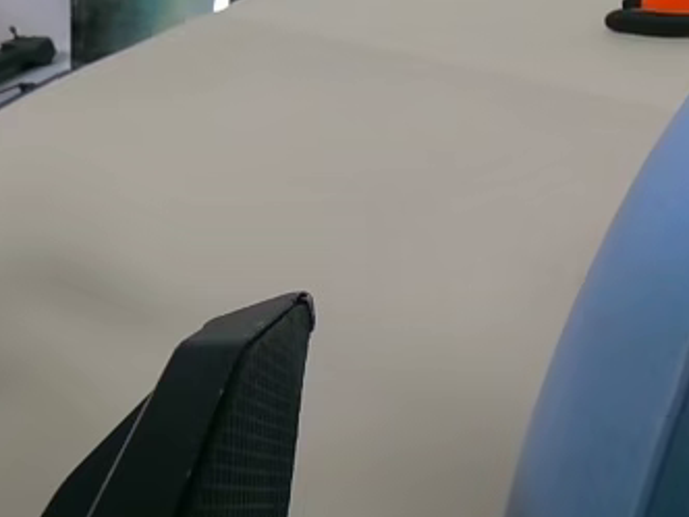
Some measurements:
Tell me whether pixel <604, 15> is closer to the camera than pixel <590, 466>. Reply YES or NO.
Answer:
NO
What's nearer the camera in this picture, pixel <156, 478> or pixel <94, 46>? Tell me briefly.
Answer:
From the camera's viewpoint, the closer of pixel <156, 478> and pixel <94, 46> is pixel <156, 478>.
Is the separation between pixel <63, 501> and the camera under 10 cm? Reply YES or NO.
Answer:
YES
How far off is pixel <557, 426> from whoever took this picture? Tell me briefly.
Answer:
Seen from the camera, pixel <557, 426> lies at a depth of 8.5 cm.
